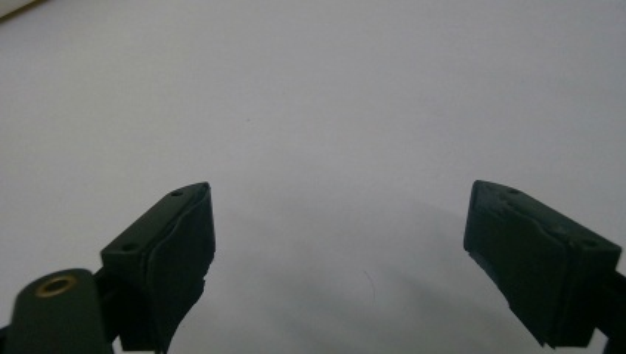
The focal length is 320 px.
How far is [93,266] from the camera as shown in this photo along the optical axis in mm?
129

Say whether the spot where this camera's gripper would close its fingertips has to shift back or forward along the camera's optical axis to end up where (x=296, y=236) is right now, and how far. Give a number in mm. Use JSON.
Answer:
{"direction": "forward", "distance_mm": 20}

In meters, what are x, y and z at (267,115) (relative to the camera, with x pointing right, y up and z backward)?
(-0.025, 0.034, -0.180)

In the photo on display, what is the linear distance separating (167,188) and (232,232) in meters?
0.043

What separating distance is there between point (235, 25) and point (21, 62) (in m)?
0.159

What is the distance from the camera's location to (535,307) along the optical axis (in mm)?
69

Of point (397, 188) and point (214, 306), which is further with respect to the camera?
point (397, 188)

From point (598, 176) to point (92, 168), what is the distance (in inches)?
9.48

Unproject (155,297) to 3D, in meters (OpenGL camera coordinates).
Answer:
(-0.031, -0.024, -0.063)

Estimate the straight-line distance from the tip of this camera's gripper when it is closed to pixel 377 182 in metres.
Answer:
0.040

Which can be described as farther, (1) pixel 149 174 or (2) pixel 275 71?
(2) pixel 275 71

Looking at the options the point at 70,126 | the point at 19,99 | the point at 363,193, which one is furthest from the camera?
the point at 19,99

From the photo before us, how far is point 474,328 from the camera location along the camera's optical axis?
0.106 meters

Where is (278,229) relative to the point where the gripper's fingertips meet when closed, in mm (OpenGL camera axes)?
(-23, -16, -23)

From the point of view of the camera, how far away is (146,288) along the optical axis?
0.061 metres

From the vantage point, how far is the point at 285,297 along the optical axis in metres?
0.117

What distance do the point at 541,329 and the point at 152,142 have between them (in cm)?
17.9

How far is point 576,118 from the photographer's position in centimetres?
16.2

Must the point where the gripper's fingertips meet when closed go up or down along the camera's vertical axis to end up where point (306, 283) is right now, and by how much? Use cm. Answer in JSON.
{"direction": "down", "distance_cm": 3.3}

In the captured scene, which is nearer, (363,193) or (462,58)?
(363,193)

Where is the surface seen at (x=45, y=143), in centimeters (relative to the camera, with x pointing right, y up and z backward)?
(-15.0, 1.9, -17.9)

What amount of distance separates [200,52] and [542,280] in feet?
0.764

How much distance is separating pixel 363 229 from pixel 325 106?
0.079 meters

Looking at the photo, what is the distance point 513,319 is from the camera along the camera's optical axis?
107 mm

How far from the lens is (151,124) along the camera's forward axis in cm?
18.2

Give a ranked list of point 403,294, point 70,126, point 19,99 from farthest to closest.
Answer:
point 19,99 > point 70,126 > point 403,294

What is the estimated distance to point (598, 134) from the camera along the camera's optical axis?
0.154 meters
